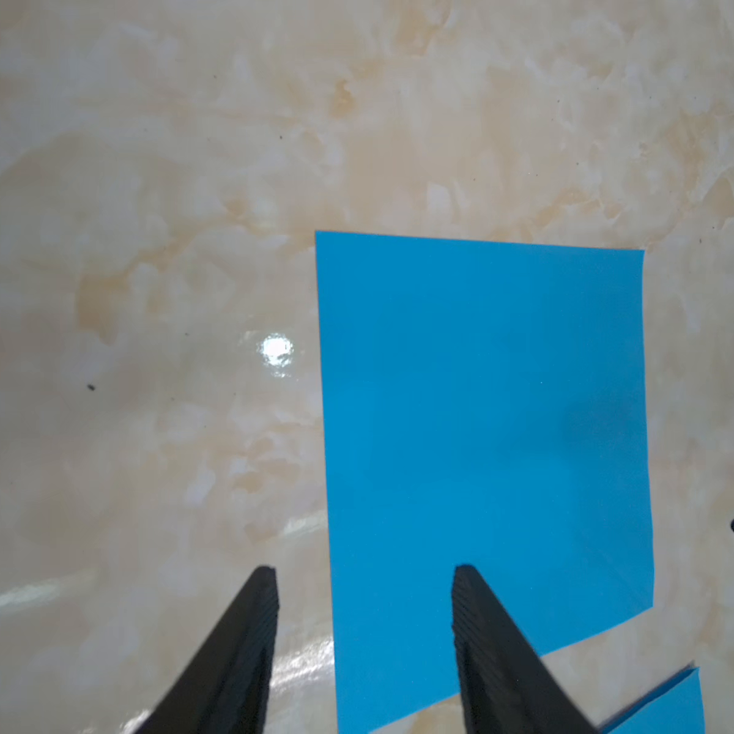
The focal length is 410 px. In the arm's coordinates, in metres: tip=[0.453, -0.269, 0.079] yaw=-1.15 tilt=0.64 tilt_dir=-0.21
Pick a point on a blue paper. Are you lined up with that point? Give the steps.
Blue paper: at (481, 342)
Where the gripper would land if lowered straight down: (299, 506)
Error right in the image ≈ 0.084 m
Error up in the image ≈ 0.060 m
Image right, in the arm's axes = (cos(yaw), sin(yaw)) = (cos(-1.15), sin(-1.15)) = (0.408, -0.913)
Image up, in the arm's axes = (-sin(yaw), cos(yaw)) = (0.913, 0.408)
Move = error right * image right + error up * image up = 0.084 * (0.408, -0.913) + 0.060 * (0.913, 0.408) = (0.089, -0.052) m
Target = tip + move = (0.453, -0.269) + (0.089, -0.052) = (0.542, -0.321) m
Length of the move = sqrt(0.089^2 + (-0.052)^2) = 0.103 m
Lined up (within 0.02 m)? 0.103 >= 0.02, so no
